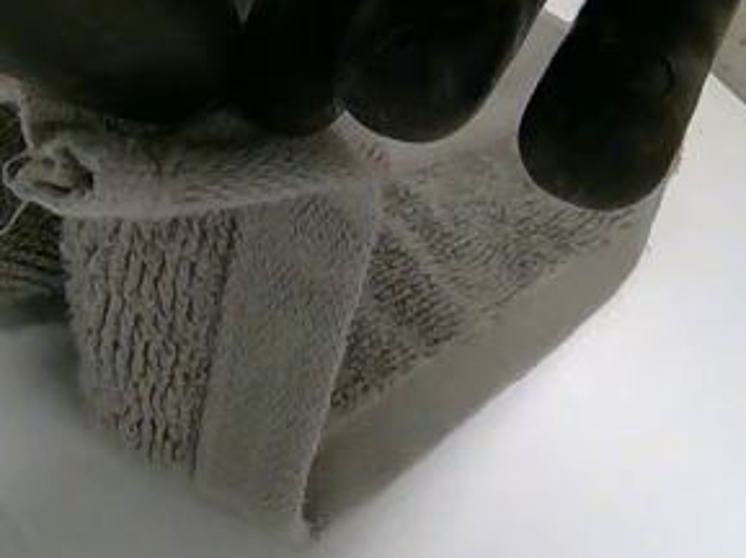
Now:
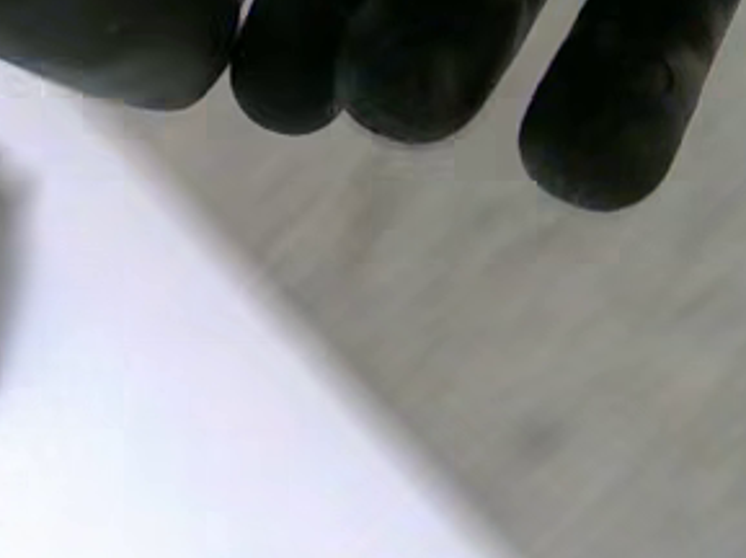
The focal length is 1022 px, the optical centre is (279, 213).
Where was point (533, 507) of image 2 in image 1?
out of view
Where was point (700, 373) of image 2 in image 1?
out of view
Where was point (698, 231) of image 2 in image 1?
out of view
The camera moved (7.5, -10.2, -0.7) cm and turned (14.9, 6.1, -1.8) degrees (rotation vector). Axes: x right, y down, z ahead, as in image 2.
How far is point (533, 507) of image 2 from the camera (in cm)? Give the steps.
In image 1: out of view, so can't triangulate
Depth by eye ≈ 61.5 cm
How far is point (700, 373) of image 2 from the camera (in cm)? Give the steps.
In image 1: out of view, so can't triangulate
Depth by eye ≈ 56.8 cm
